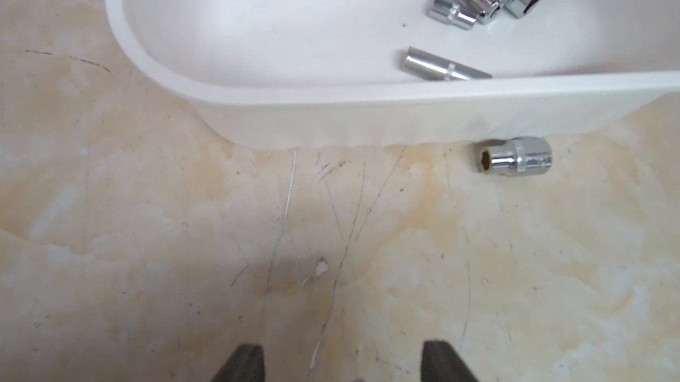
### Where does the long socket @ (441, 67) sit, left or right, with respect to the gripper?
From the hand's current position, the long socket @ (441, 67) is to the right.

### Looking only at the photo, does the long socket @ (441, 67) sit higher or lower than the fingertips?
In the photo, the long socket @ (441, 67) appears higher than the fingertips.

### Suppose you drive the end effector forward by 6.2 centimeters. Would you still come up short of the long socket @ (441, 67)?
yes

